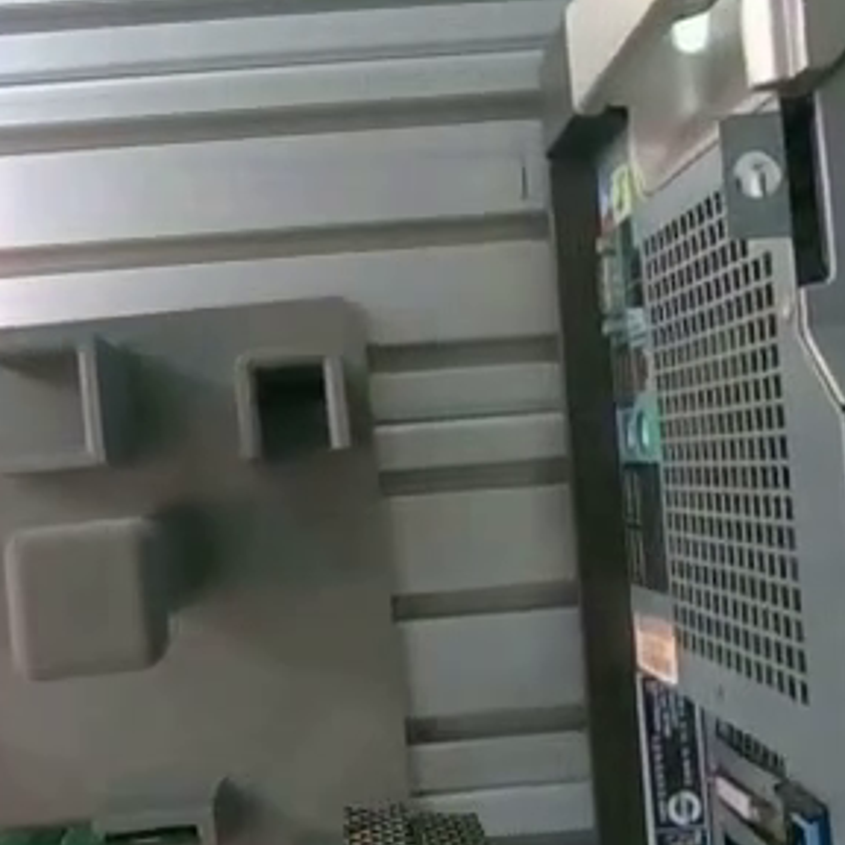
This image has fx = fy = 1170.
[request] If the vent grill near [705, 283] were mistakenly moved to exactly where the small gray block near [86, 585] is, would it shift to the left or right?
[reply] left
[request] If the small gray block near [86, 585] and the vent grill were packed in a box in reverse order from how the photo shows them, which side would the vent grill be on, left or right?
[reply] left
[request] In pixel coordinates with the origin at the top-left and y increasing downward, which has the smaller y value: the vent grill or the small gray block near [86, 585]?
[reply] the vent grill
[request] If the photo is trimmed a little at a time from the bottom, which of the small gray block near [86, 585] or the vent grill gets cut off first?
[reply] the small gray block
